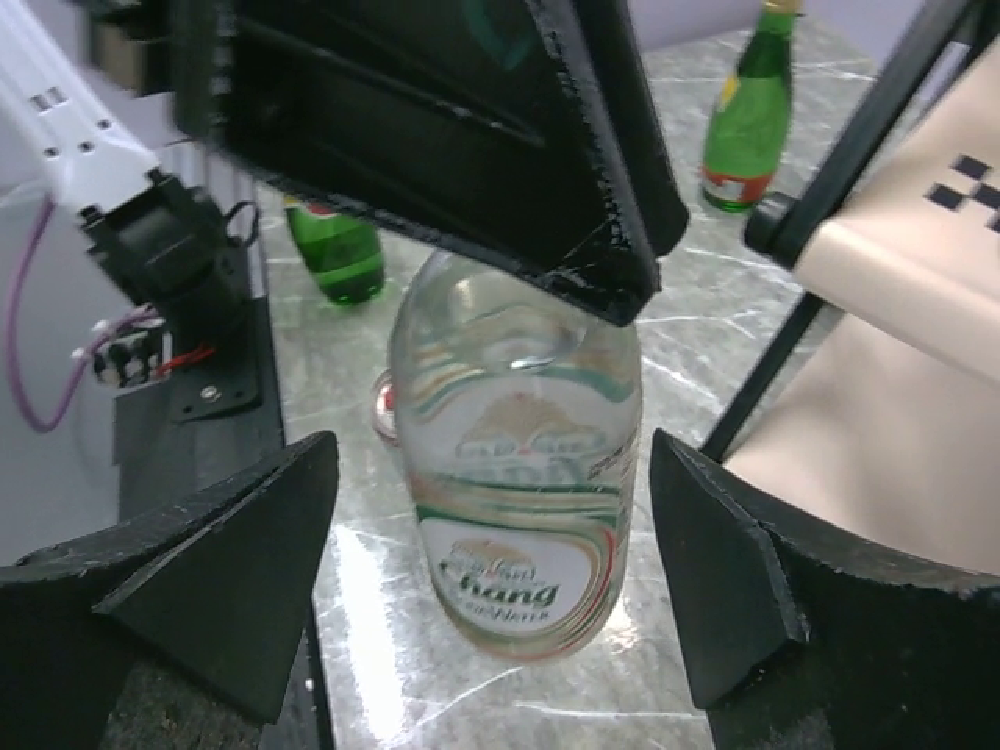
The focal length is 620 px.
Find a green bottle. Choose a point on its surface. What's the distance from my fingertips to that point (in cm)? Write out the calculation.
Where the fingertips would meet: at (489, 448), depth ~ 14.9 cm
Green bottle: at (752, 117), depth ~ 49.7 cm
Forward = object depth - fingertip depth = 49.7 - 14.9 = 34.8 cm
Right of the fingertips ~ 20.1 cm
Down from the fingertips ~ -22.5 cm
Total distance = sqrt(forward**2 + right**2 + down**2) = sqrt(34.8**2 + 20.1**2 + (-22.5)**2) = 46.1 cm
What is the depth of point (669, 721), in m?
0.34
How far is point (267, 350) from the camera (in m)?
0.51
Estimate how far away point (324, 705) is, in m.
0.36
